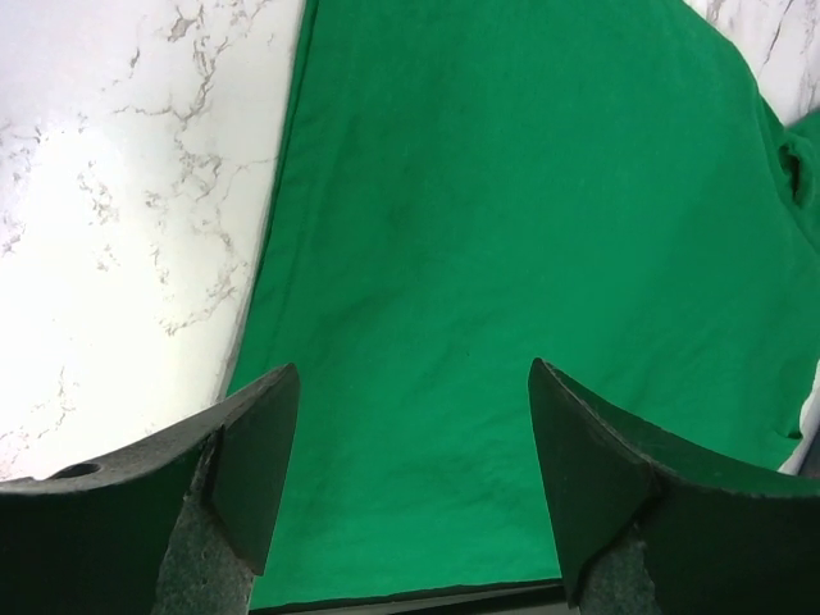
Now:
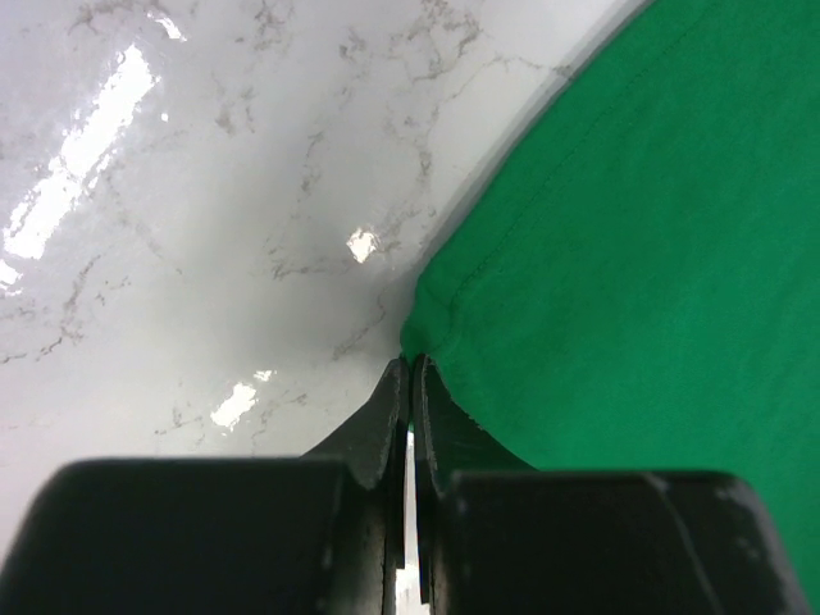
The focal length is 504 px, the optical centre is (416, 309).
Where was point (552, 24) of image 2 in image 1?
[263, 135]
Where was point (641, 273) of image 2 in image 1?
[402, 242]
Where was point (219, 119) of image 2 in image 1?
[98, 266]
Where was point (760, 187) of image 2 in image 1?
[456, 160]
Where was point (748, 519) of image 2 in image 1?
on the gripper
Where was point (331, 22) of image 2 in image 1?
[135, 193]
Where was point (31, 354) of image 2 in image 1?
[52, 426]
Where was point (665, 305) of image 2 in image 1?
[432, 254]
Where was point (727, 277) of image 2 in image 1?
[468, 220]
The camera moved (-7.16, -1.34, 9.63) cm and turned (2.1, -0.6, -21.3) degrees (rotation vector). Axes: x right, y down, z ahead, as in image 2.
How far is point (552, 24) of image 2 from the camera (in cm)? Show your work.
Same point in image 1: (263, 135)
Lens distortion: small
With the camera's turn undone = (263, 135) rotated by (-2.1, 0.6, 21.3) degrees = (340, 114)
Parallax in x = 340 - 552 = -212 px
Pixels from centre = 340 - 416 = -76 px
Depth = (focal length * move right - pixels from centre * move ahead) / parallax = (504 * (-7.16) - (-76) * 9.63) / (-212) = (-3608.64 - (-731.88)) / (-212) = -2876.76 / (-212) = 13.6 cm
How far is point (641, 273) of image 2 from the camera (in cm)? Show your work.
Same point in image 1: (402, 242)
Lens distortion: small
With the camera's turn undone = (402, 242) rotated by (-2.1, 0.6, 21.3) degrees = (429, 261)
Parallax in x = 429 - 641 = -212 px
Pixels from centre = 429 - 416 = 13 px
Depth = (focal length * move right - pixels from centre * move ahead) / parallax = (504 * (-7.16) - 13 * 9.63) / (-212) = (-3608.64 - 125.19) / (-212) = -3733.83 / (-212) = 17.6 cm
